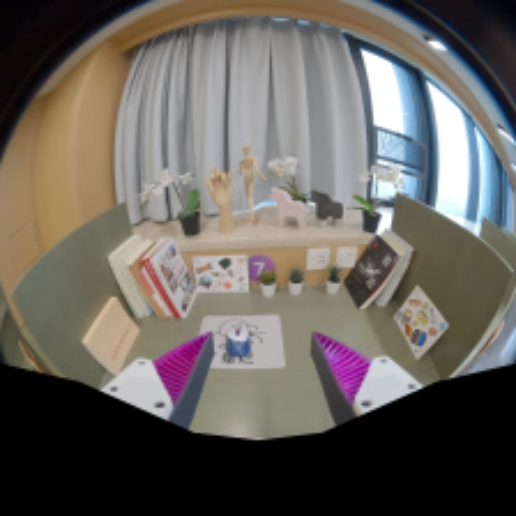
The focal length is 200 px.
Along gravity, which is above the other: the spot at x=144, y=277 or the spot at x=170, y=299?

spot at x=144, y=277

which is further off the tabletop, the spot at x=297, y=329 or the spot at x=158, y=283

spot at x=158, y=283

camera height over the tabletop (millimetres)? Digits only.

490

